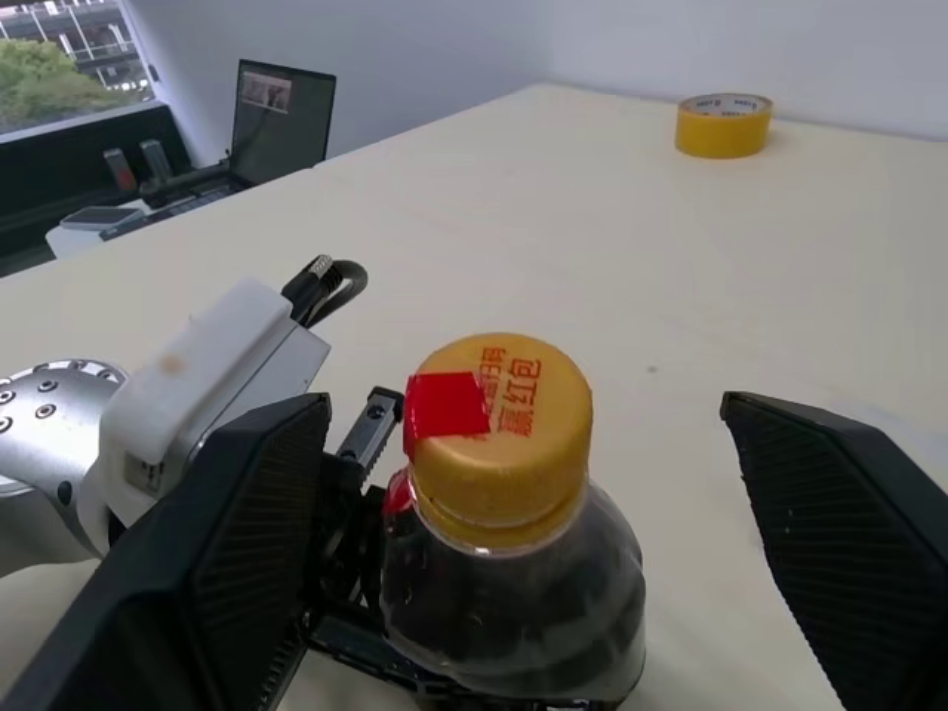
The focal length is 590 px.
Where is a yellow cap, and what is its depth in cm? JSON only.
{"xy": [498, 489], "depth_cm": 8.2}
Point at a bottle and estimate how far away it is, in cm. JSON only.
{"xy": [514, 581], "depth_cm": 9.7}
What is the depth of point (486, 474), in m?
0.08
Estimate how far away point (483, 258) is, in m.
0.46
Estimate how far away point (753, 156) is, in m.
0.56
